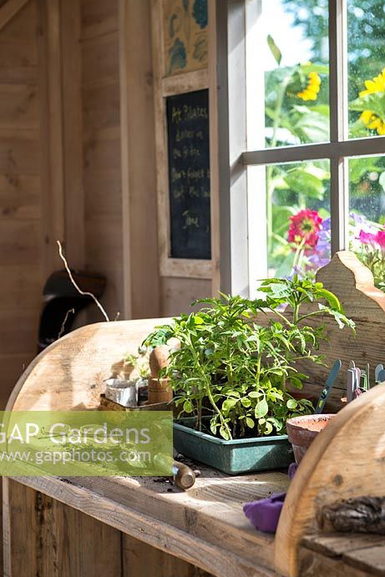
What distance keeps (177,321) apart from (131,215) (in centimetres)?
132

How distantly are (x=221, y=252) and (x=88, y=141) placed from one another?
1070 mm

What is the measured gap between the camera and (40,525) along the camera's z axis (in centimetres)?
235

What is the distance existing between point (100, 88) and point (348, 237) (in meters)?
1.49

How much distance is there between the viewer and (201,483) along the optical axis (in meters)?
1.79

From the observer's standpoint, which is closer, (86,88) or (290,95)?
(290,95)

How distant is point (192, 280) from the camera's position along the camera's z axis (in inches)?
125

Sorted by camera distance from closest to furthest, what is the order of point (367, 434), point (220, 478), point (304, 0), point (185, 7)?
point (367, 434) < point (220, 478) < point (304, 0) < point (185, 7)

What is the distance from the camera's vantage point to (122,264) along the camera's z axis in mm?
3509

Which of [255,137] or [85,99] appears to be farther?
[85,99]

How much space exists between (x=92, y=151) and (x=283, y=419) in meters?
2.02

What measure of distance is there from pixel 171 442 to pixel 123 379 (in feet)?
1.30

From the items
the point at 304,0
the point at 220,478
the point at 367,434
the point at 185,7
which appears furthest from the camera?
the point at 185,7

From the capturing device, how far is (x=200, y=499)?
5.55 feet

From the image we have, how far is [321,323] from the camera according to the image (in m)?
2.10

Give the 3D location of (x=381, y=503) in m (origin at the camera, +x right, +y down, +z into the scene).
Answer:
(0.28, 0.32, 1.44)

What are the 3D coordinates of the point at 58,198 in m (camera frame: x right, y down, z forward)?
(-0.53, -0.36, 3.78)

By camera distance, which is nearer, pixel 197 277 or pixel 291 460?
pixel 291 460

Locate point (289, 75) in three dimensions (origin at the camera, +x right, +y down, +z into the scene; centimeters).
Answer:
(27, -60, 267)

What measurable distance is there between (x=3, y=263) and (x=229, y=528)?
8.00ft

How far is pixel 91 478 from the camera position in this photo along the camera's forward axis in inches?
76.8

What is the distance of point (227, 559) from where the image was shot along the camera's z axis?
153cm

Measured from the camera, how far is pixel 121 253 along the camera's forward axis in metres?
3.51
